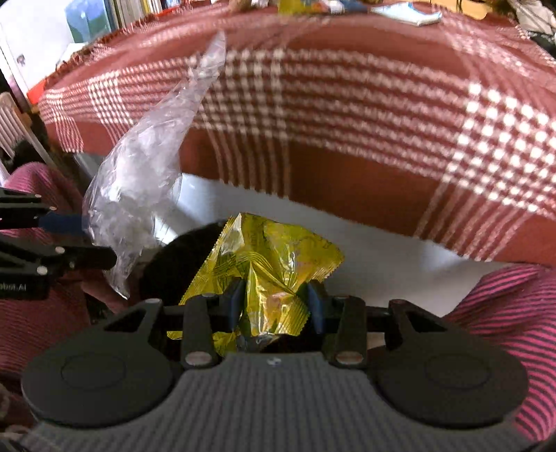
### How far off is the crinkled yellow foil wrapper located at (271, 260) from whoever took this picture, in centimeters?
Its depth is about 15.0cm.

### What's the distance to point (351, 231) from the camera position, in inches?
It's roughly 12.3in from the lens.

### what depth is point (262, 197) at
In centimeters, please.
Roughly 35.3cm from the viewpoint.

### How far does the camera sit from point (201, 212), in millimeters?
About 496mm.

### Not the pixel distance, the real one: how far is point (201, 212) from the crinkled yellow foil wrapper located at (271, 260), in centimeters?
I'd say 37.7cm.

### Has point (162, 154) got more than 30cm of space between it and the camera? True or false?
false

